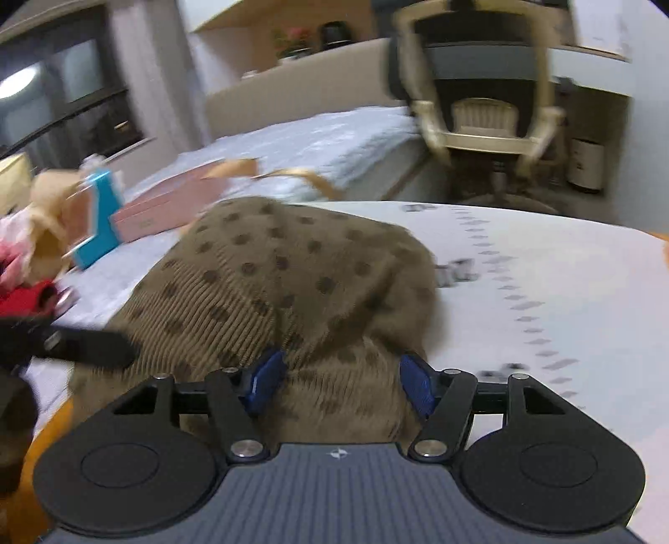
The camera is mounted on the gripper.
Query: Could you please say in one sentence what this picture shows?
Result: A gripper is close to a crumpled brown spotted cloth on a white printed surface, with a bed and a chair in the background.
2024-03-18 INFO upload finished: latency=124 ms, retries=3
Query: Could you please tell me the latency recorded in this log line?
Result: 124 ms
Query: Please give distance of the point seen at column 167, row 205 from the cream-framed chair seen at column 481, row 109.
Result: about 91.2 centimetres
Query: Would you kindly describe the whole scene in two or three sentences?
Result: In the foreground, a dark gripper with two blue-tipped fingers faces a bunched-up brown fabric with dark spots, resting on a white surface with printed markings. Behind it are a bed with a pale cover, a chair with a cream frame, and a window on the left. Various items, including a pink box-like object and a blue box, sit together on the left side.
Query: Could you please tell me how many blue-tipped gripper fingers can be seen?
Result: Two
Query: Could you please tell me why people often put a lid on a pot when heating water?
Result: A lid keeps the heat in, so the water boils sooner.
